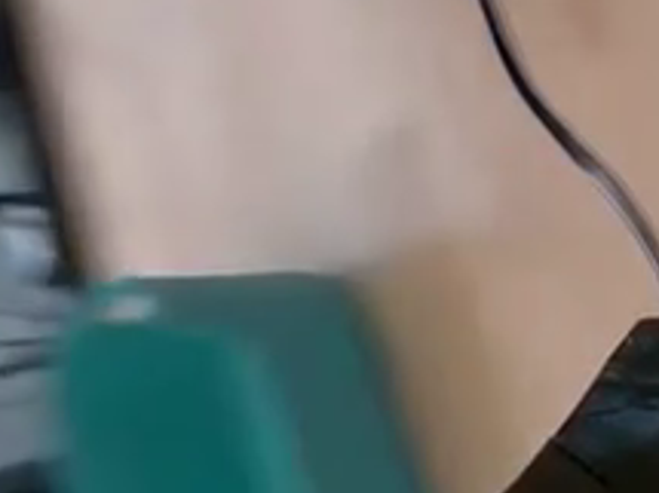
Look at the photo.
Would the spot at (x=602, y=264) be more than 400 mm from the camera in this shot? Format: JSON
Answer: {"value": false}
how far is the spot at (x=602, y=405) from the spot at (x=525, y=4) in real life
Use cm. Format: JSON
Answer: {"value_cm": 21.3}
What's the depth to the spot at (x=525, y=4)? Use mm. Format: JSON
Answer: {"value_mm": 275}
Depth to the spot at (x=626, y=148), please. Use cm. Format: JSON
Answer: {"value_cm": 24.9}
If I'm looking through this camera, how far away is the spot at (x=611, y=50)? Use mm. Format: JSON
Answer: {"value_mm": 249}
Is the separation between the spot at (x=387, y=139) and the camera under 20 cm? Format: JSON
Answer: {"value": false}
